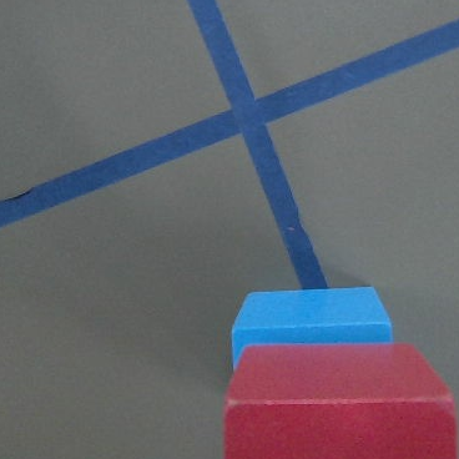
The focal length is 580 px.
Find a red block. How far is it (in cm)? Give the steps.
Location: (328, 420)
Opposite edges: (225, 419), (454, 419)
Size in pixels = 454 - 225 = 229 px
Real size ≈ 5.0 cm
Depth = focal length × real size / size in pixels = 580 × 5.0 / 229 = 12.7 cm
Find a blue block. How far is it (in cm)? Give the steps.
Location: (339, 321)
Opposite edges: (232, 332), (383, 307)
Size in pixels = √((383 - 232)² + (332 - 307)²) = 153 px
Real size ≈ 5.1 cm
Depth = focal length × real size / size in pixels = 580 × 5.1 / 153 = 19.3 cm
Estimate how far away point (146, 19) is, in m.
0.221
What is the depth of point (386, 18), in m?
0.220
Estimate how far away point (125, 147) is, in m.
0.225
